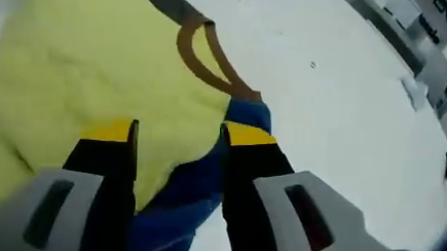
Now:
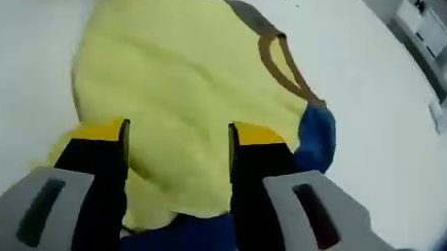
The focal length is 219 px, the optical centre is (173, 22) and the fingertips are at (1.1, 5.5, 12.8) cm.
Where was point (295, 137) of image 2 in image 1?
[215, 136]
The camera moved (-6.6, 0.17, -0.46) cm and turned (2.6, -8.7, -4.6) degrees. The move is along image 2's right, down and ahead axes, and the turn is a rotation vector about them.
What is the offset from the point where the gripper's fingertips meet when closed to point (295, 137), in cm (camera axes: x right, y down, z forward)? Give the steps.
Same point in image 1: (215, 136)
Lens distortion: too large to triangulate
Estimated depth: about 17.2 cm
Right of the camera: about 12.2 cm
Down from the camera: about 11.5 cm
From the fingertips = (right, down, depth) - fingertips = (12.2, 11.5, 17.2) - (1.1, 5.5, 12.8) = (11.1, 6.0, 4.4) cm
Would closing now pinch that exact spot? no
